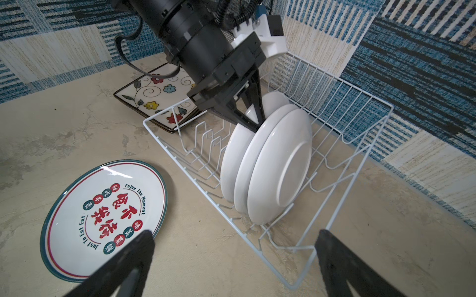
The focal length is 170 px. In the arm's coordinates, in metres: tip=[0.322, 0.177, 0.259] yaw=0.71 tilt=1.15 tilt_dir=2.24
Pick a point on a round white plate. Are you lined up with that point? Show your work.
Round white plate: pixel (113, 204)
Going straight down, the gripper lands at: (222, 276)
Offset right in the image: about -0.221 m
Offset up in the image: about 0.105 m
Image right, in the arm's axes = (cos(yaw), sin(yaw)) = (cos(0.71), sin(0.71)) = (0.758, 0.652)
Image up, in the arm's axes = (-sin(yaw), cos(yaw)) = (-0.652, 0.758)
Move = offset right * image right + offset up * image up = -0.221 * (0.758, 0.652) + 0.105 * (-0.652, 0.758) = (-0.236, -0.065) m
Target = tip + move = (0.322, 0.177) + (-0.236, -0.065) = (0.086, 0.112) m
Distance to move = sqrt((-0.236)^2 + (-0.065)^2) = 0.245 m
Lined up (within 0.02 m)? 0.245 >= 0.02, so no
